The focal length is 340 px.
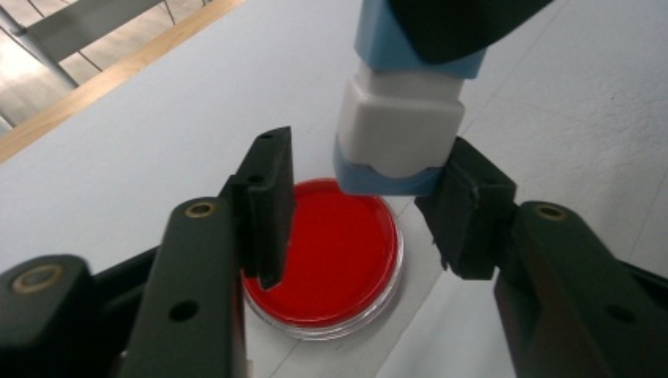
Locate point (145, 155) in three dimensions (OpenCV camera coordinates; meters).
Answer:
(-0.136, -0.024, 0.247)

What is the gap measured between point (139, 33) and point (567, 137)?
2.20 meters

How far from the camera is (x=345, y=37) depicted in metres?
0.29

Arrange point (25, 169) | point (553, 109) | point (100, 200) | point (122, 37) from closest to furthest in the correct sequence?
point (553, 109) < point (100, 200) < point (25, 169) < point (122, 37)

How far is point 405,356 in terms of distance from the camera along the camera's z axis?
137mm

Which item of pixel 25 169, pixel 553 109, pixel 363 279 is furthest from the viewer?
pixel 25 169

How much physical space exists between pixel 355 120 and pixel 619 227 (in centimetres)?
14.1

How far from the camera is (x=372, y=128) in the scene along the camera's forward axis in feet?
0.29

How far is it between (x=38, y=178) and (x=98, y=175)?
0.06 metres

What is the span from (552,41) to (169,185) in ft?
0.92

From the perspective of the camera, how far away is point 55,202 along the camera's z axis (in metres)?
0.24

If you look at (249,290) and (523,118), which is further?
(523,118)

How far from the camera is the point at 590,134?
18.3 cm

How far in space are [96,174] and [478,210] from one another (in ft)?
0.87

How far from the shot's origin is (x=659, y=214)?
0.493 ft

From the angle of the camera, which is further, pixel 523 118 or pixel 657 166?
pixel 523 118

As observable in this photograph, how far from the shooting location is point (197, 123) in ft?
0.84

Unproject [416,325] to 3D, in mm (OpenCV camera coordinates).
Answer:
(35, 58, 143)

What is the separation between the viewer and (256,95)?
26.5 centimetres

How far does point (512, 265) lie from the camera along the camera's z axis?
77mm

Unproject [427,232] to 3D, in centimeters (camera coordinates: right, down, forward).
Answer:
(4.7, 2.2, 16.7)

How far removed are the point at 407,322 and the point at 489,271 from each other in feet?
0.23
